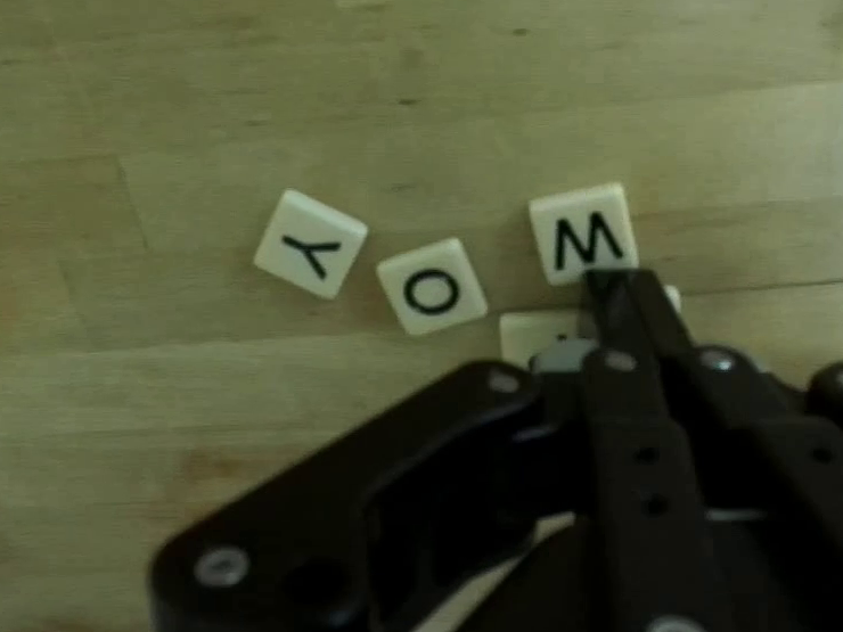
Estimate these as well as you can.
how far away is the tile at (x=313, y=239) from the camera in this shot
17.0 cm
How wide should I open the fingers to get around the tile at (x=313, y=239)?
1.8 cm
